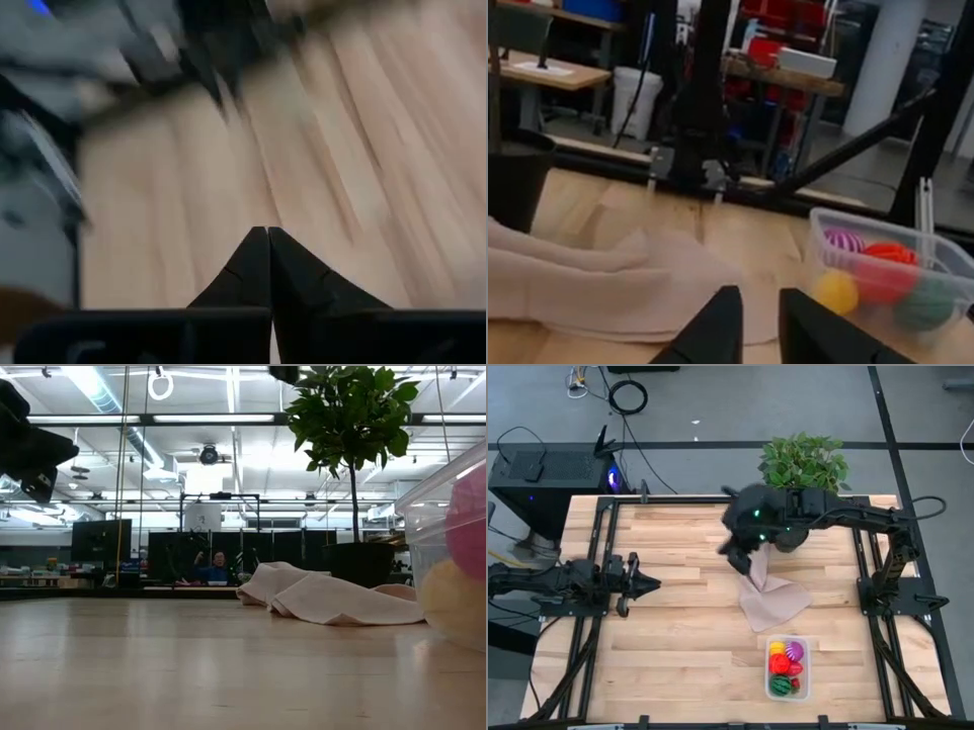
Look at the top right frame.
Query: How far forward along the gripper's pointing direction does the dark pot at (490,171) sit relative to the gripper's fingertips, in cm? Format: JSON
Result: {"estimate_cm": 33.3}
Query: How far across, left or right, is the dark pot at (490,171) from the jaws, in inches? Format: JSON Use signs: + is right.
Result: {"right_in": -8.9}
